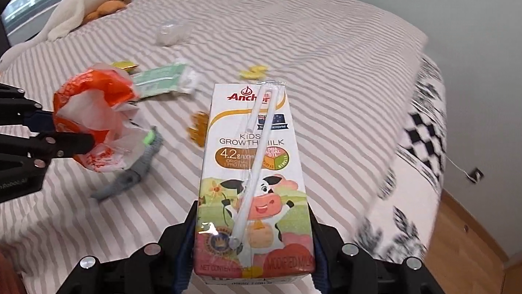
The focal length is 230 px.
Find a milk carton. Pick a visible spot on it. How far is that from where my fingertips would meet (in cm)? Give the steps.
Where the fingertips would meet: at (253, 213), depth ~ 12.9 cm
Milk carton: at (276, 248), depth ~ 7.9 cm
Forward = object depth - fingertip depth = 7.9 - 12.9 = -5.0 cm
Right of the fingertips ~ 0.8 cm
Down from the fingertips ~ 0.0 cm
Straight-line distance = sqrt(forward**2 + right**2 + down**2) = sqrt((-5.0)**2 + 0.8**2 + 0.0**2) = 5.1 cm
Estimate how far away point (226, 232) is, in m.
0.083
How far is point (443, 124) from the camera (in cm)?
46.2
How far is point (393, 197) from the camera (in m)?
0.309
